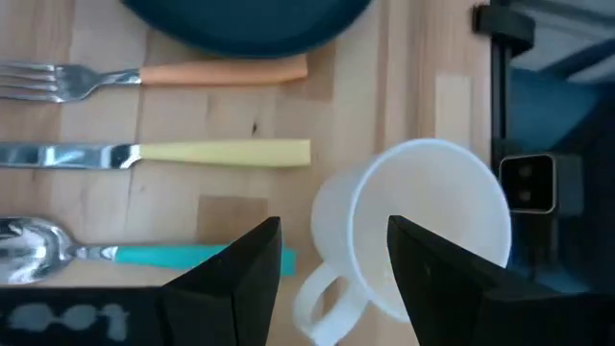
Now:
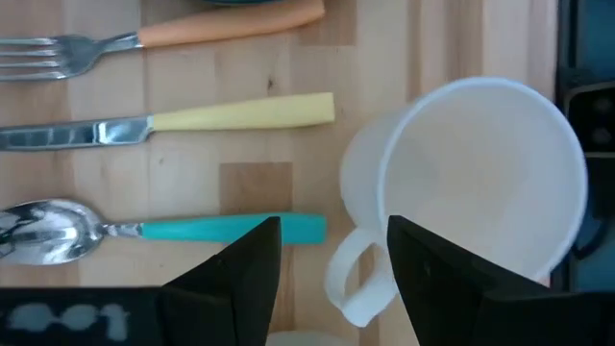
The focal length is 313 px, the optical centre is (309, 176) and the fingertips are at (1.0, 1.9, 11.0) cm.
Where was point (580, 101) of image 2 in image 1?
[509, 168]
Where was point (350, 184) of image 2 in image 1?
[321, 220]
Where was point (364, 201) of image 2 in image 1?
[334, 235]
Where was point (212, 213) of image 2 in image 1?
[187, 242]
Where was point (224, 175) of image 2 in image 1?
[202, 206]
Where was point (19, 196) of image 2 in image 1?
out of view
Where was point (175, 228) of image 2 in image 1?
[148, 253]
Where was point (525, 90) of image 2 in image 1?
[464, 152]
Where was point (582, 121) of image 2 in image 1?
[511, 184]
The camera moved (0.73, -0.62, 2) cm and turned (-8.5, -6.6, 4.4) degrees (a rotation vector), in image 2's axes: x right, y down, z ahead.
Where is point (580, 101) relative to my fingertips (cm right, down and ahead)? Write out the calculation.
In image 1: (509, 168)
Lens distortion: small, but the point shifts too little to triangulate reliably
Estimated depth ≈ 19.8 cm
Right of the camera ≈ 17.4 cm
Down from the camera ≈ -4.8 cm
Offset = (right, down, depth) − fingertips = (17.4, -4.8, 19.8) − (1.0, 1.9, 11.0) = (16.4, -6.7, 8.8) cm
Would closing now pinch that exact spot? no
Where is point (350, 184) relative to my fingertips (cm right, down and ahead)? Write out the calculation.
In image 1: (321, 220)
Lens distortion: small, but the point shifts too little to triangulate reliably
Estimated depth ≈ 17.6 cm
Right of the camera = (x − centre x) × depth / focal length = (350 − 309) × 17.6 / 313 = 2.3 cm
Down from the camera = (y − centre y) × depth / focal length = (184 − 176) × 17.6 / 313 = 0.4 cm
Offset = (right, down, depth) − fingertips = (2.3, 0.4, 17.6) − (1.0, 1.9, 11.0) = (1.3, -1.5, 6.6) cm
Would closing now pinch that exact spot? no
